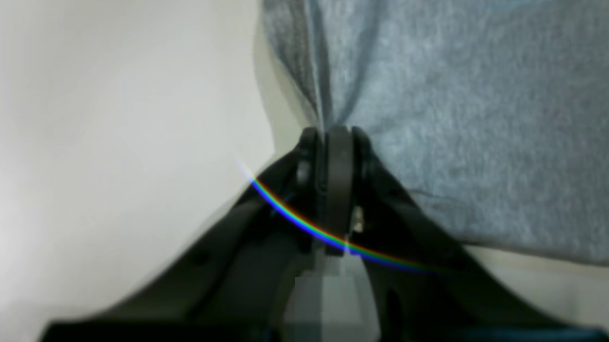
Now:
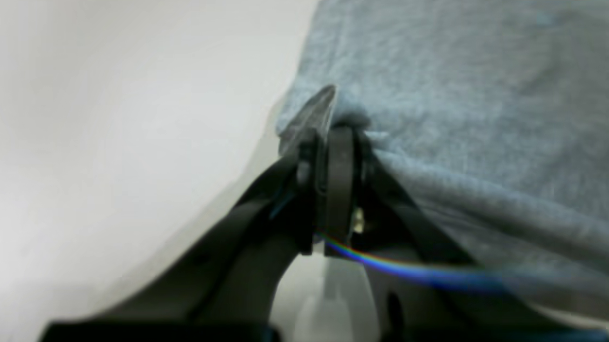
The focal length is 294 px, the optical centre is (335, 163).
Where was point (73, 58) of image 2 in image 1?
out of view
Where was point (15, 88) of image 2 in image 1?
out of view
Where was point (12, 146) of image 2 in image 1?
out of view
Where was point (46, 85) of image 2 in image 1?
out of view
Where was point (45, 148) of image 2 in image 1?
out of view
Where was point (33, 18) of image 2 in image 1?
out of view
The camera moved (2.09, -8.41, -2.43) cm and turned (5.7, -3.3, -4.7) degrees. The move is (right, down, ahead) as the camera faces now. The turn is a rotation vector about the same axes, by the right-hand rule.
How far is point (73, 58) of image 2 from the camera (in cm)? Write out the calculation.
Same point in image 1: out of view, so can't triangulate
Estimated depth ≈ 15.5 cm
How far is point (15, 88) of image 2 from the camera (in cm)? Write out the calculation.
Same point in image 1: out of view, so can't triangulate
Estimated depth ≈ 14.6 cm
